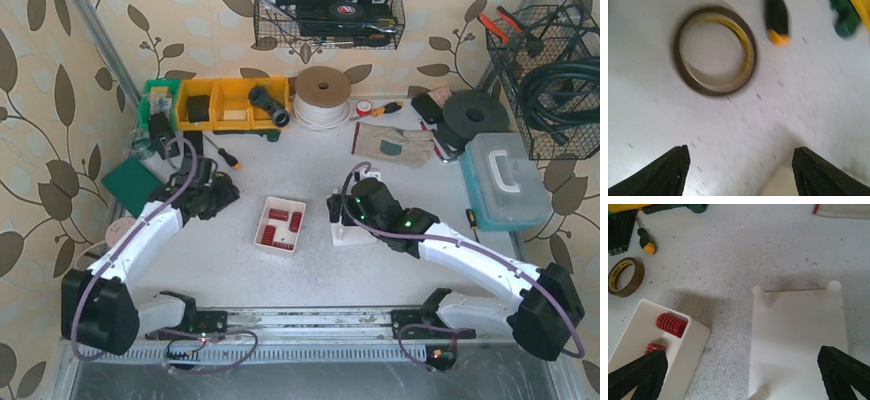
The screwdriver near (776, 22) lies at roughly 19.8 cm from the camera.
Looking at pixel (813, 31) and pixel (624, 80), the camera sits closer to pixel (624, 80).
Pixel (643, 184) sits 5.3 cm from the camera.
